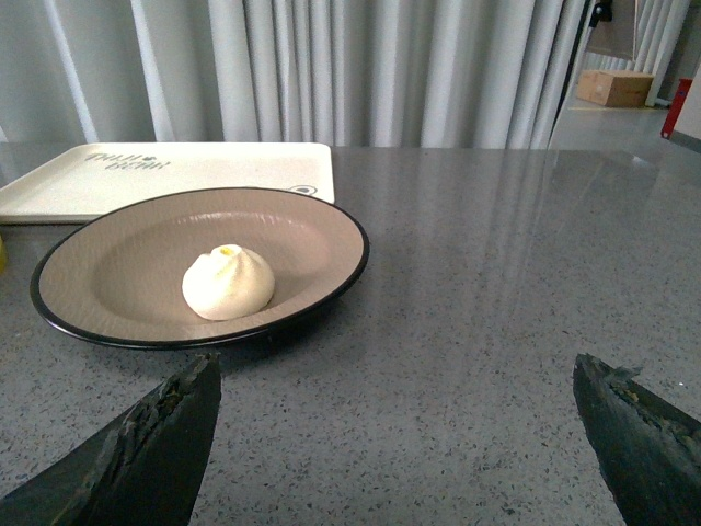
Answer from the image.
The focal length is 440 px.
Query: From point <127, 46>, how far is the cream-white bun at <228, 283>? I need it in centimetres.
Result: Roughly 60.7 centimetres
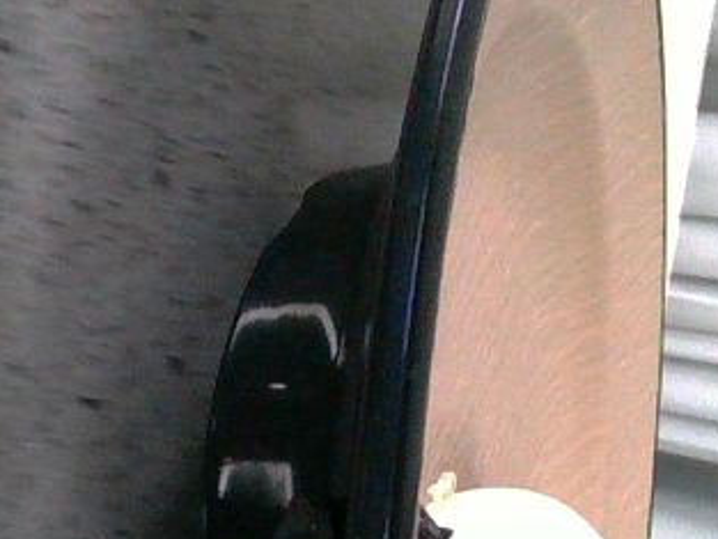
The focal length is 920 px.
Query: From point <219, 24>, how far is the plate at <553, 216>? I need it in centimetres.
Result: Roughly 9.2 centimetres
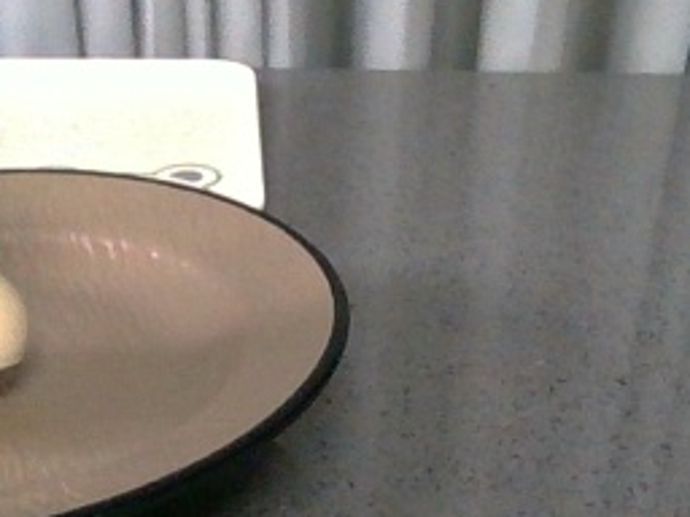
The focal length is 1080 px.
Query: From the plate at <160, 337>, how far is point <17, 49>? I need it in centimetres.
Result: Roughly 43.9 centimetres
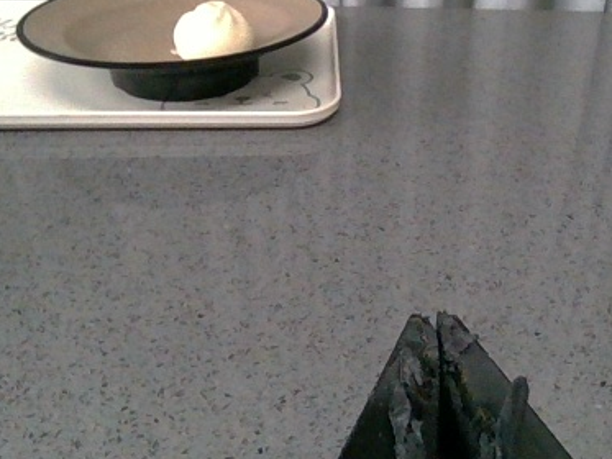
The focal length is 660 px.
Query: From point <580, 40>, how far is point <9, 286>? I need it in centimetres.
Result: Roughly 52.2 centimetres
